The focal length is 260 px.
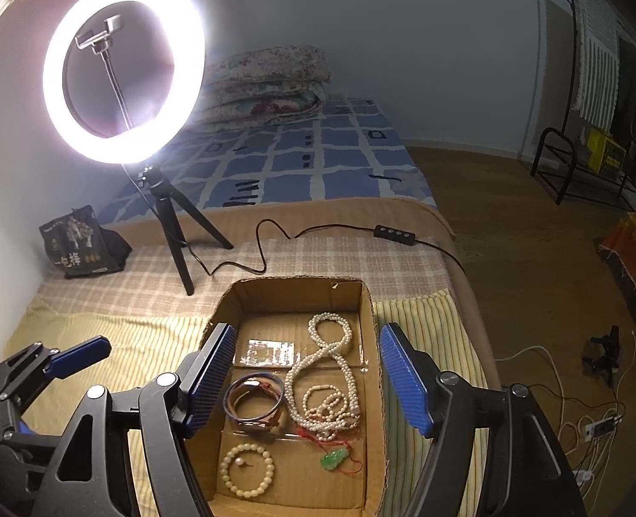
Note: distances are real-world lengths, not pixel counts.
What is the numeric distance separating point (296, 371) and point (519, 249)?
40.04 inches

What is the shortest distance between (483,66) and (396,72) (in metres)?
0.577

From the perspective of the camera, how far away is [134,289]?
0.384 meters

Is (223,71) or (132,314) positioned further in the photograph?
(223,71)

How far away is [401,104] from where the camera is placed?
4.211ft

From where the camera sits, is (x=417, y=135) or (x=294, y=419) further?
(x=417, y=135)

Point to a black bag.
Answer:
(81, 244)

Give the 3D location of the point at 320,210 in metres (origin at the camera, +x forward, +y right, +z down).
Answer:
(0.492, 0.006, -0.090)

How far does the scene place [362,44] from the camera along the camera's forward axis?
1036 millimetres

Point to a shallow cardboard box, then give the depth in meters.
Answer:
[366, 316], 0.278 meters

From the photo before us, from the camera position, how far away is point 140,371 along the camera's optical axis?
27.8 cm

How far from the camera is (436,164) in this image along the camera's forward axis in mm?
1301

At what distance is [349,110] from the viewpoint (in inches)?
41.53

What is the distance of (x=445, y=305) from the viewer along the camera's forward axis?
312mm

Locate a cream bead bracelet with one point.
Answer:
(247, 469)

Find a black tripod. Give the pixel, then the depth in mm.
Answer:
(172, 239), 346 mm

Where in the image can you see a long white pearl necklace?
(334, 350)

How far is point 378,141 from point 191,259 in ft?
2.189

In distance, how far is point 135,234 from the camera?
49.9 centimetres

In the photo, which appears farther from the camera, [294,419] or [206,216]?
[206,216]

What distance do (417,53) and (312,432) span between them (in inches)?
64.47

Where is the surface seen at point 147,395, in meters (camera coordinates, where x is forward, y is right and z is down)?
(0.064, -0.056, 0.046)
